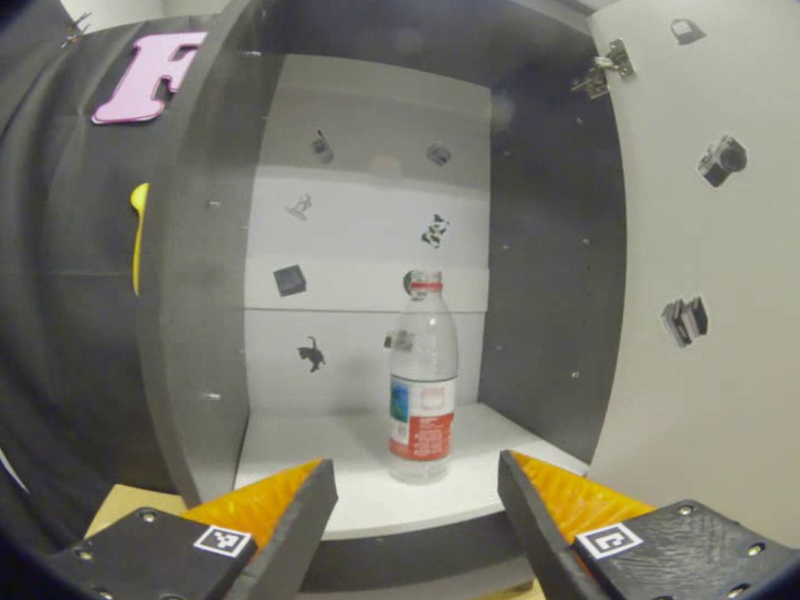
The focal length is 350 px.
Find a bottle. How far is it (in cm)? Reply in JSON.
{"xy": [425, 334], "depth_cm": 31.8}
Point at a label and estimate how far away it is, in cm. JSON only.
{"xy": [421, 400], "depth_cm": 30.9}
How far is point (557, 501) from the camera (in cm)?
9.5
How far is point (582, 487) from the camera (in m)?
0.100
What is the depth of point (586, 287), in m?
0.366
